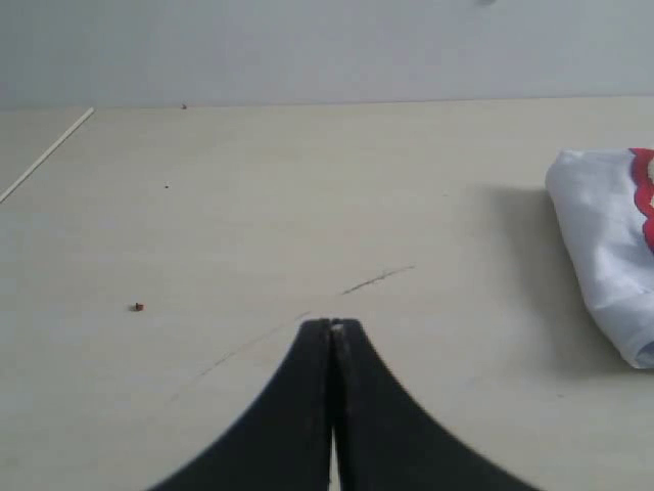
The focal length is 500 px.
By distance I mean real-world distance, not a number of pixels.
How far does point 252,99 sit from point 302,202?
249 mm

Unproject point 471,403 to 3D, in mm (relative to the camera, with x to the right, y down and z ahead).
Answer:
(85, 105, 295)

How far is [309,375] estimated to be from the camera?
8.9 cm

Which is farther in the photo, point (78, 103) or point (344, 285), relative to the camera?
point (78, 103)

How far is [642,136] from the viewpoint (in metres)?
0.546

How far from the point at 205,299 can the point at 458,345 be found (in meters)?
0.183

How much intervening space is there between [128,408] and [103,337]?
6.7 cm

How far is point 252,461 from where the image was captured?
0.064 m

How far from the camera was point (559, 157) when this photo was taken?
17.20 inches

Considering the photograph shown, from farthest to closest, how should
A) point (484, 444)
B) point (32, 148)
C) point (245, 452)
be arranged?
point (32, 148)
point (484, 444)
point (245, 452)

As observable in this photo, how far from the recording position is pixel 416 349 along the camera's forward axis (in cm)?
32.8

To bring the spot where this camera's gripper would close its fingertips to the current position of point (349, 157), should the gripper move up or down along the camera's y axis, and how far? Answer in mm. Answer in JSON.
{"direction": "up", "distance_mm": 103}

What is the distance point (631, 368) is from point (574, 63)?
1.446 ft

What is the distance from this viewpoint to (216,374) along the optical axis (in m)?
0.320

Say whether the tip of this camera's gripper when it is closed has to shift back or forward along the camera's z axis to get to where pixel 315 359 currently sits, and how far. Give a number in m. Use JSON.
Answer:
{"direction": "back", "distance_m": 0.025}

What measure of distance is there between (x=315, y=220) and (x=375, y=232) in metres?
0.057

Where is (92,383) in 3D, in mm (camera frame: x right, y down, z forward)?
(-146, 101, 320)

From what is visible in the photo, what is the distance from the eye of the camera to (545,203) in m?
0.453

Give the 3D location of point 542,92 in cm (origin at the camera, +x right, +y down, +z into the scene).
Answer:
(27.7, -16.6, 64.7)

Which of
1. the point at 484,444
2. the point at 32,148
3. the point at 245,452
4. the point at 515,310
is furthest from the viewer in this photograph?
the point at 32,148

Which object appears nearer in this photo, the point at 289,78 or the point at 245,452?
the point at 245,452

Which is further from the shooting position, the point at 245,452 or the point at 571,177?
the point at 571,177

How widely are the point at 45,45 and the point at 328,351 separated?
0.680m

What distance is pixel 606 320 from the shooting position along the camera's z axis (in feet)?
1.036

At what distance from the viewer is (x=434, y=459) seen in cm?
6.4

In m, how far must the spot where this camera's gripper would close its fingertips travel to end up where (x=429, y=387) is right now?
0.207

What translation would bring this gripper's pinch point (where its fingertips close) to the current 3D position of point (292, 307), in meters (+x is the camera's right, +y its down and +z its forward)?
(-0.025, 0.029, 0.245)
